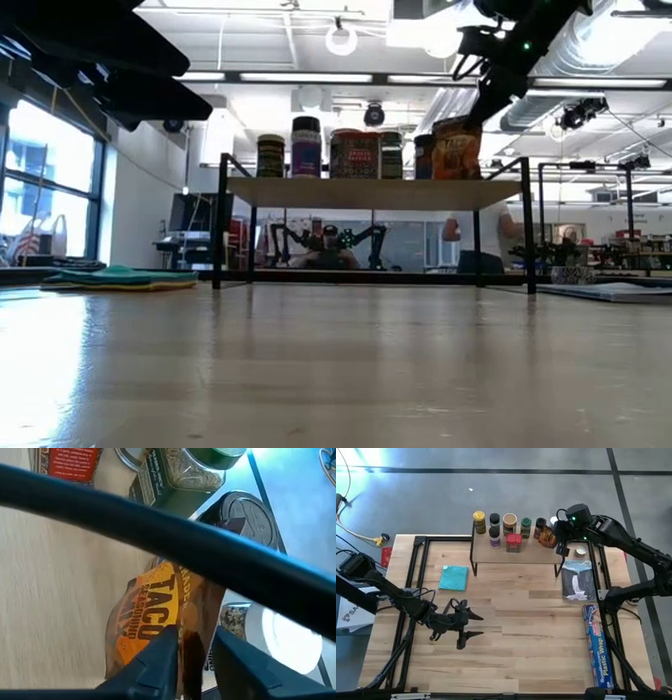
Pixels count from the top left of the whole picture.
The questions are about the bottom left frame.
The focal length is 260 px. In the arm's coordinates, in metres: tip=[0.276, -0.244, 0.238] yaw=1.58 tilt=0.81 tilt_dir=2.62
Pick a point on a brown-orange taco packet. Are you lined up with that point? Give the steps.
Brown-orange taco packet: at (148, 609)
Where the gripper would land, going straight down: (121, 652)
Offset right in the image ~ -0.014 m (as if seen from straight overhead; perspective puts the point's pixel right of the landing spot)
Offset up in the image ~ 0.014 m
Image right, in the arm's axes = (cos(yaw), sin(yaw)) = (cos(1.58), sin(1.58)) = (-0.009, 1.000)
Image up, in the arm's axes = (-sin(yaw), cos(yaw)) = (-1.000, -0.009)
Move = offset right * image right + offset up * image up = -0.014 * (-0.009, 1.000) + 0.014 * (-1.000, -0.009) = (-0.014, -0.014) m
Goal = tip + move = (0.276, -0.244) + (-0.014, -0.014) = (0.262, -0.258) m
Length of the move = sqrt((-0.014)**2 + (-0.014)**2) = 0.01980 m
Lined up (within 0.02 m)? 0.01980 < 0.02, so yes
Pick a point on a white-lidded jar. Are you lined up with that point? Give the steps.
White-lidded jar: at (286, 638)
Where the gripper would land, going straight down: (121, 652)
Offset right in the image ~ 0.052 m
Offset up in the image ~ 0.003 m
Image right, in the arm's axes = (cos(yaw), sin(yaw)) = (cos(1.58), sin(1.58)) = (-0.009, 1.000)
Image up, in the arm's axes = (-sin(yaw), cos(yaw)) = (-1.000, -0.009)
Move = offset right * image right + offset up * image up = 0.052 * (-0.009, 1.000) + 0.003 * (-1.000, -0.009) = (-0.003, 0.052) m
Goal = tip + move = (0.276, -0.244) + (-0.003, 0.052) = (0.273, -0.192) m
Length of the move = sqrt((-0.003)**2 + 0.052**2) = 0.052 m
Lined up (within 0.02 m)? 0.052 >= 0.02, so no
